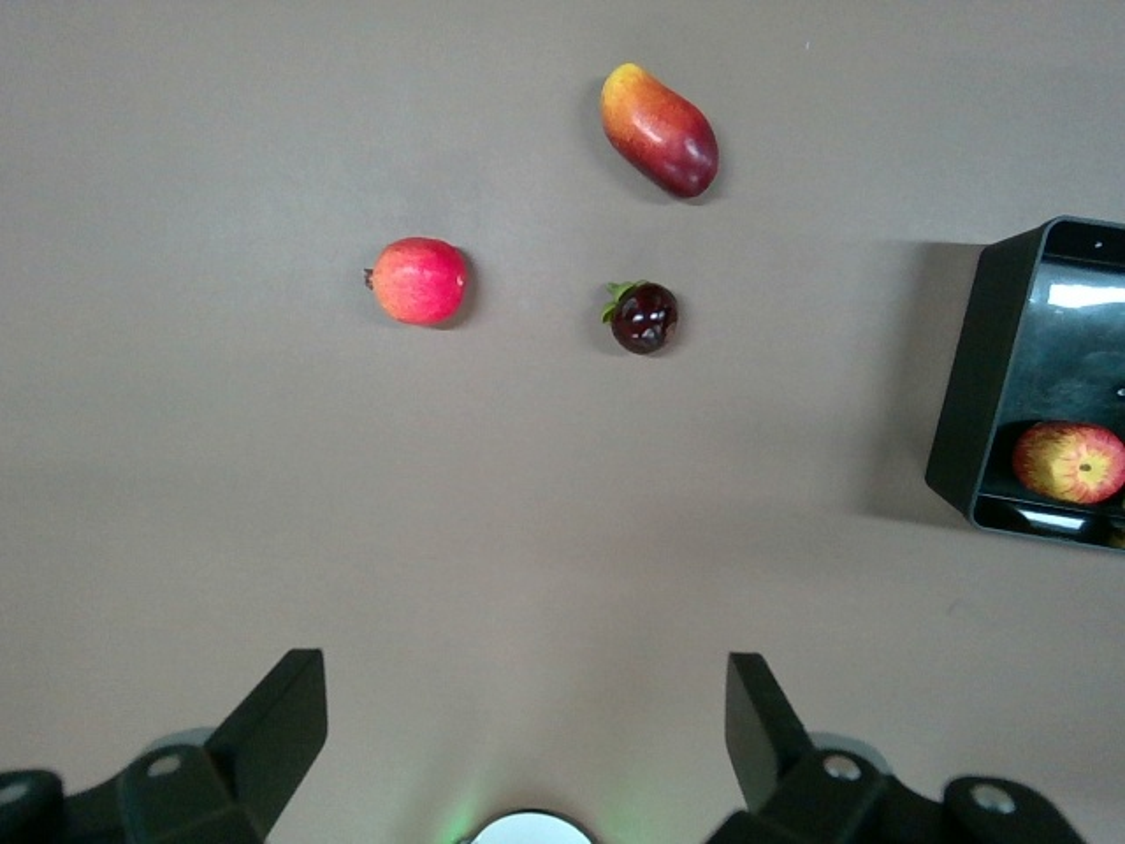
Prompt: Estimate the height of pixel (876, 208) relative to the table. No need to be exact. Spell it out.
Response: zero millimetres

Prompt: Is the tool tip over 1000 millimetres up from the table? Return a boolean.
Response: false

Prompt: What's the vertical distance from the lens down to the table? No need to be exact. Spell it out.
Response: six hundred thirty-five millimetres

